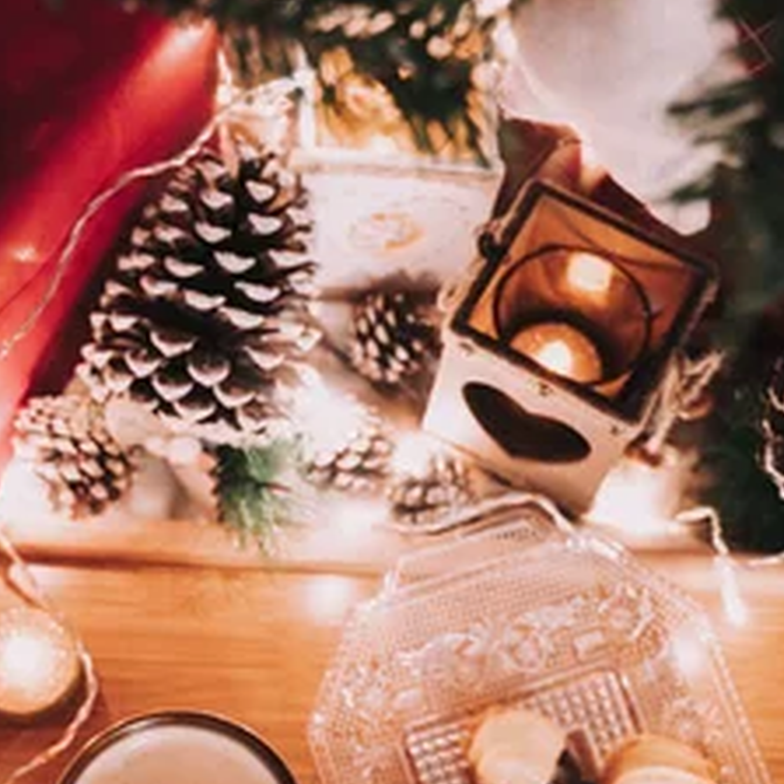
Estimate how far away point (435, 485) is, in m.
0.901
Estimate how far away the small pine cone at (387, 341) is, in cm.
94.6
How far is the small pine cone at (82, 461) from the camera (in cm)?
89.3
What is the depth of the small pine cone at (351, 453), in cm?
91.5
